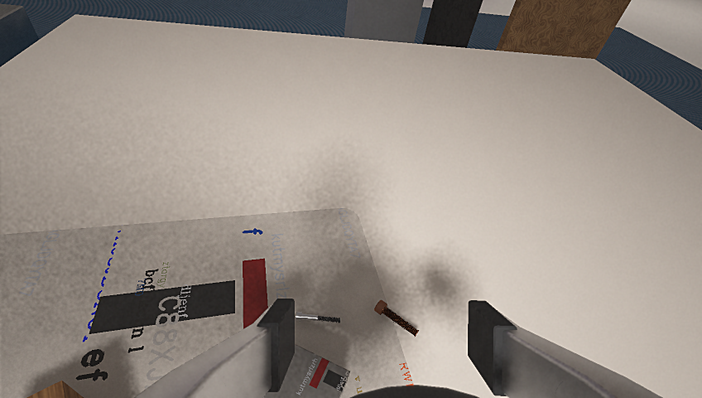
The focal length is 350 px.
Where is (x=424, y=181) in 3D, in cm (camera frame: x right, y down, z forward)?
(7.8, -1.9, 36.7)

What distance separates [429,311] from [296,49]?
0.490m

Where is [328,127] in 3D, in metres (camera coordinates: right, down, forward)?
(-0.028, -0.087, 0.420)

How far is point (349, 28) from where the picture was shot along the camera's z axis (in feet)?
7.886

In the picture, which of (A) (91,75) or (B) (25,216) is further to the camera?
(A) (91,75)

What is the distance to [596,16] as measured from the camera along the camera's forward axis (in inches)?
45.47

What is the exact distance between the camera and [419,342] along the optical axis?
0.238 metres

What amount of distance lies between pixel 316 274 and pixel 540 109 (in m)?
0.453

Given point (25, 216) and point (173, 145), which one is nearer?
point (25, 216)

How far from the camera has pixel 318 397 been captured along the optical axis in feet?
0.578

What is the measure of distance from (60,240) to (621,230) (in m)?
0.500

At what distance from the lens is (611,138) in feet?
1.605

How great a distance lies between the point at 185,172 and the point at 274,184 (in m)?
0.086

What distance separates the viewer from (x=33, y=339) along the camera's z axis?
0.687 ft

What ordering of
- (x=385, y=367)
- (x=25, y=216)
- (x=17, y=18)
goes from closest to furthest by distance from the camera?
(x=385, y=367) → (x=25, y=216) → (x=17, y=18)

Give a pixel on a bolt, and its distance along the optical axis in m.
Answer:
(394, 317), 0.241 m

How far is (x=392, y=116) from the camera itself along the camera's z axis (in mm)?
458

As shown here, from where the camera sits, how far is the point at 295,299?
9.81 inches
